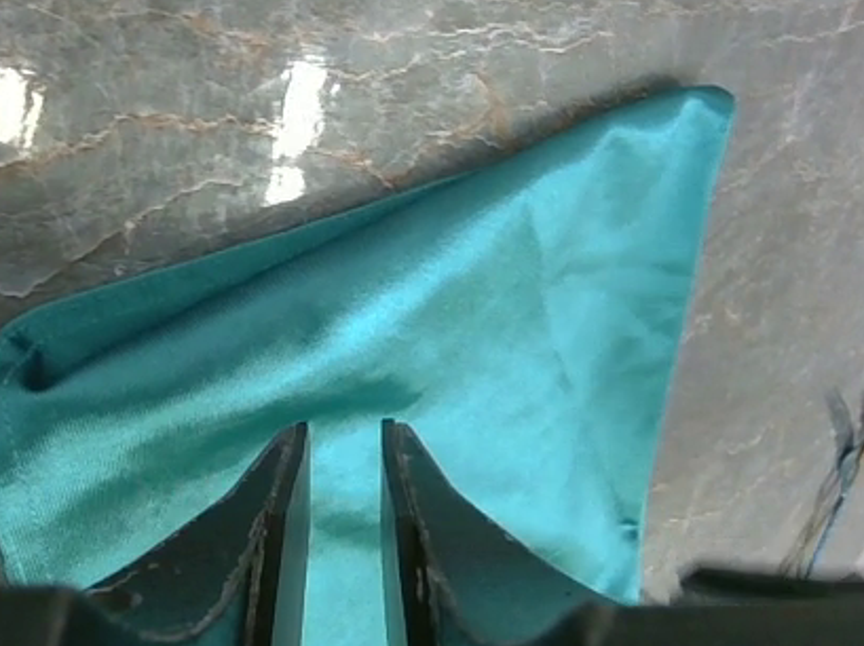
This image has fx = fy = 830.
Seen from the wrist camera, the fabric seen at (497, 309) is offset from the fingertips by 1.7in to the right.
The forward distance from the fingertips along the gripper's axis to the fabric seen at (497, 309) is 3.0in.
